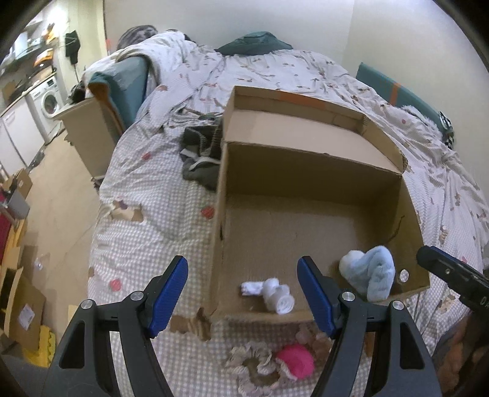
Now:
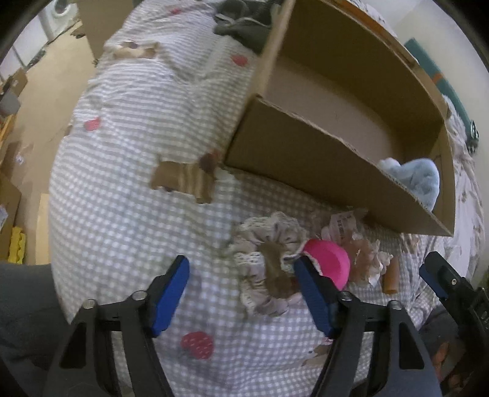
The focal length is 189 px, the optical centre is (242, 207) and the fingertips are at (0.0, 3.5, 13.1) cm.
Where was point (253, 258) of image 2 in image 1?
[239, 369]
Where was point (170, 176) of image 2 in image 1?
[182, 324]
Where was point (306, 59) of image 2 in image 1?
[257, 191]
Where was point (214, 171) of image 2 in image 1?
[208, 319]
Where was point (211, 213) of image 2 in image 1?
[212, 346]
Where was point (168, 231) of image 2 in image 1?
[188, 357]
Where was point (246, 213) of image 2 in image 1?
[235, 341]
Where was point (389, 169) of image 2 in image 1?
[348, 267]
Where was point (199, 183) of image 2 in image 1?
[200, 329]
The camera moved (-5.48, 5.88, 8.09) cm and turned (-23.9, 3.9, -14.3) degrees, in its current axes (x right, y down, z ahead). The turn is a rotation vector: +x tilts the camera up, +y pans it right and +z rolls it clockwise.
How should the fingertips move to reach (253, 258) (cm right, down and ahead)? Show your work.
Same point in image 1: (239, 369)
Lens distortion: too large to triangulate
Depth by eye ≈ 11.3 cm
Right of the camera = (x − centre x) × depth ÷ focal length = (253 − 242) × 11.3 ÷ 189 = 0.7 cm
Down from the camera = (y − centre y) × depth ÷ focal length = (258 − 207) × 11.3 ÷ 189 = 3.0 cm
From the fingertips = (right, down, depth) − fingertips = (0.7, 3.0, 11.3) − (0.0, 3.5, 13.1) = (0.7, -0.5, -1.8) cm
Would the fingertips close on that exact spot? yes
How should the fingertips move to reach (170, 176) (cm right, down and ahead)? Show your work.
Same point in image 1: (182, 324)
Lens distortion: too large to triangulate
Depth by eye ≈ 14.5 cm
Right of the camera ≈ -5.8 cm
Down from the camera ≈ -2.5 cm
From the fingertips = (right, down, depth) − fingertips = (-5.8, -2.5, 14.5) − (0.0, 3.5, 13.1) = (-5.8, -6.0, 1.4) cm
Would the fingertips close on that exact spot? no
